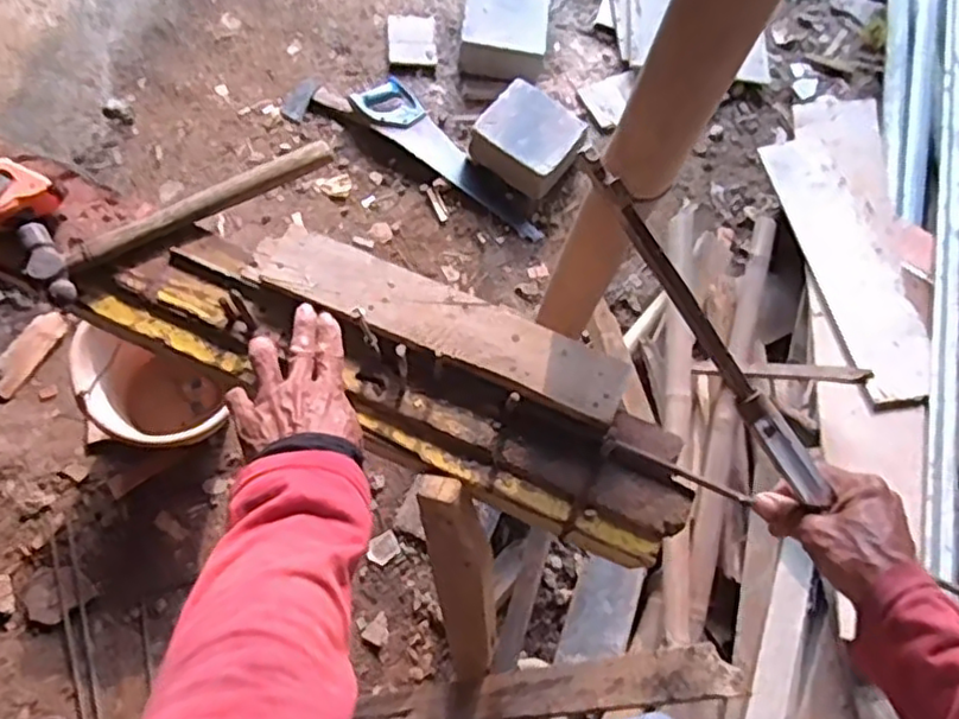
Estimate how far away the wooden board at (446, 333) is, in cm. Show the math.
Edges: (258, 243), (621, 400)
Real size parallel to the image plane ≈ 33.1 cm
Apparent size = √((621 - 258)² + (400 - 243)²) = 395 px
Focal length ≈ 740 px
Depth = focal length × real size / apparent size = 740 × 33.1 / 395 = 62.0 cm
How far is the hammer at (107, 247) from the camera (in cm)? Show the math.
Edges: (0, 172), (331, 160)
Real size parallel to the image plane ≈ 29.4 cm
Apparent size = √((331 - 0)² + (172 - 160)²) = 331 px
Depth = focal length × real size / apparent size = 740 × 29.4 / 331 = 65.7 cm
